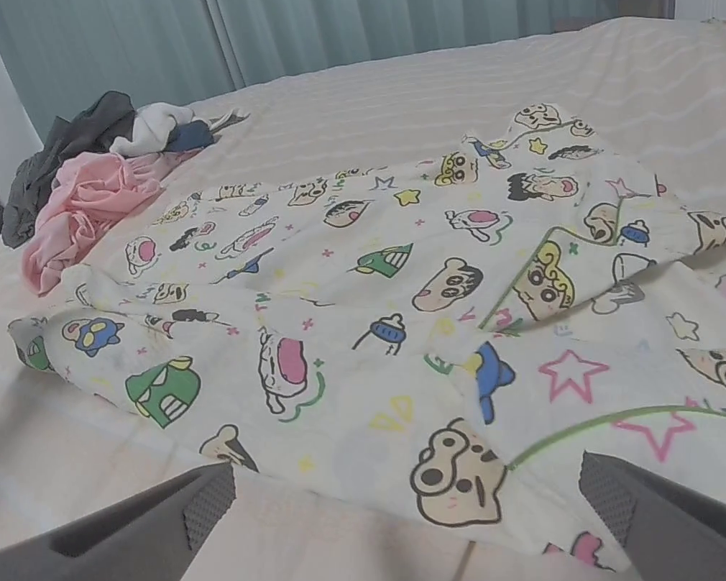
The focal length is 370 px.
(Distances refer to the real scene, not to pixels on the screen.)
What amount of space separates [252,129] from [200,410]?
67.9 cm

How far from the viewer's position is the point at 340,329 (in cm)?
20.9

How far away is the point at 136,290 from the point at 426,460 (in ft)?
0.957

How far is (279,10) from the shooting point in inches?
50.95

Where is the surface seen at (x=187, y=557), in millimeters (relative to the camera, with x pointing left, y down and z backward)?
(41, 60, -70)

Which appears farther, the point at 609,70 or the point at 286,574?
the point at 609,70

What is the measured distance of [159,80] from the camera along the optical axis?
156.5 cm

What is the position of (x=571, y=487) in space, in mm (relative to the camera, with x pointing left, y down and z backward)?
(-70, 68, -107)

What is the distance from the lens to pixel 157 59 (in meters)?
1.492

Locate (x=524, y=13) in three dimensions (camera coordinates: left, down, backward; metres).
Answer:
(-0.618, -1.097, -1.167)

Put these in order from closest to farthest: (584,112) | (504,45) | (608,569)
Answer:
1. (608,569)
2. (584,112)
3. (504,45)

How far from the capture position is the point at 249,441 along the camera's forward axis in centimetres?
17.9

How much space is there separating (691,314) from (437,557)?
0.624 ft

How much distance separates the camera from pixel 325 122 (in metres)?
0.621

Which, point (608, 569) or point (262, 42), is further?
point (262, 42)

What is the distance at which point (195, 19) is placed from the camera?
1352mm

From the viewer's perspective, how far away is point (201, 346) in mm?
225

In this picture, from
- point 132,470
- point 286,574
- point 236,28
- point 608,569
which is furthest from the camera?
point 236,28

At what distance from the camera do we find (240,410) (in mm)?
194

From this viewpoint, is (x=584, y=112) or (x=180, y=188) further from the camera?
(x=180, y=188)

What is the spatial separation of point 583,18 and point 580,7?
0.153ft

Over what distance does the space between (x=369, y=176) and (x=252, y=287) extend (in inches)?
6.72

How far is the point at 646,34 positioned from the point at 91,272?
2.898 ft
